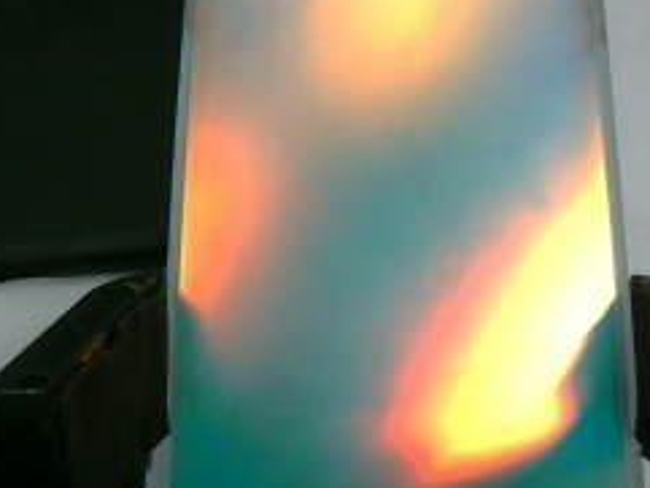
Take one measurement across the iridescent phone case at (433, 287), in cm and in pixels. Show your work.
Real size: about 6.7 cm
Edges: (171, 287), (621, 287)
Apparent size = 621 - 171 = 450 px
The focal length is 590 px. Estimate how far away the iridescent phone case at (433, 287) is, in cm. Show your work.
Depth = focal length * real size / apparent size = 590 * 6.7 / 450 = 8.8 cm
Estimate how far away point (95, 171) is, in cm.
12.4
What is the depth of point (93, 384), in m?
0.07
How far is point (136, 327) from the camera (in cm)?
7.8
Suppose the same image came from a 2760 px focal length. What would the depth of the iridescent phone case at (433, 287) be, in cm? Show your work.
Depth = focal length * real size / apparent size = 2760 * 6.7 / 450 = 41.1 cm
